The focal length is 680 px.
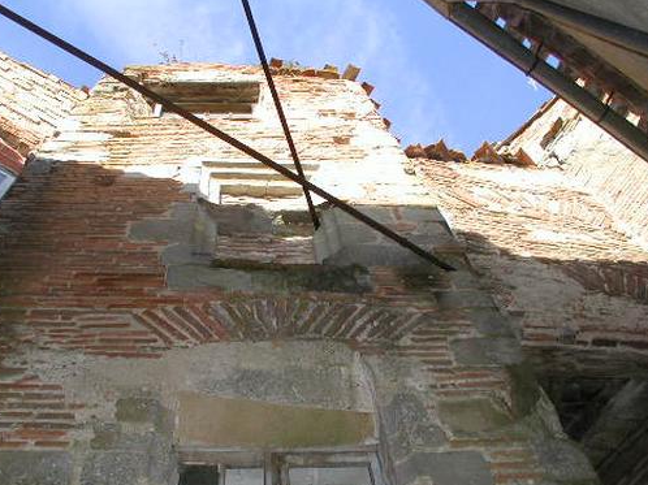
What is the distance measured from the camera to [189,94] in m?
9.67

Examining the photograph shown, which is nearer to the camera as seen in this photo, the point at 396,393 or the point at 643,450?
the point at 396,393

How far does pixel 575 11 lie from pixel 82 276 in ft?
13.8

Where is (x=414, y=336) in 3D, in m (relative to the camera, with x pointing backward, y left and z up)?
(-4.57, -0.60, -0.63)

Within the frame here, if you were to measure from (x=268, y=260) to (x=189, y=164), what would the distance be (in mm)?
1745

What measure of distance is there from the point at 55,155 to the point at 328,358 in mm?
3974

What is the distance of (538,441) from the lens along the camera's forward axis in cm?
386

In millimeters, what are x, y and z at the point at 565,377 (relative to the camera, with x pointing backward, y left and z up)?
(-6171, -2154, -1215)

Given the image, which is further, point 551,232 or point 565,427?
point 551,232

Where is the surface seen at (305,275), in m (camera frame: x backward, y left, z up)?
(-5.04, 0.14, -0.24)

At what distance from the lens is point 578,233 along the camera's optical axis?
28.4 ft

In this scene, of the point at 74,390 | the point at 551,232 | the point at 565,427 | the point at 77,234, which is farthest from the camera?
the point at 551,232

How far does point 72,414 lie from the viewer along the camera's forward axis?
3714 mm

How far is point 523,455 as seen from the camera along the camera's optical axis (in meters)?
3.75

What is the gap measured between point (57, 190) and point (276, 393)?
319 cm

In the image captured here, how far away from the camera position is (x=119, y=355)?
13.6 feet

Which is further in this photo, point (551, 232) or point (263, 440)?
point (551, 232)

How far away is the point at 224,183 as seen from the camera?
6.95m

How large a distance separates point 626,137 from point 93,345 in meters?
5.72

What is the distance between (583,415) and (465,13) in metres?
3.97

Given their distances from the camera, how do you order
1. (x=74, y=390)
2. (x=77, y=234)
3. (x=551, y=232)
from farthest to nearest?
(x=551, y=232), (x=77, y=234), (x=74, y=390)

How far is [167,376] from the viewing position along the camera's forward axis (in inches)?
160

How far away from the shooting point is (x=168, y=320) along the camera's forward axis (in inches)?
176
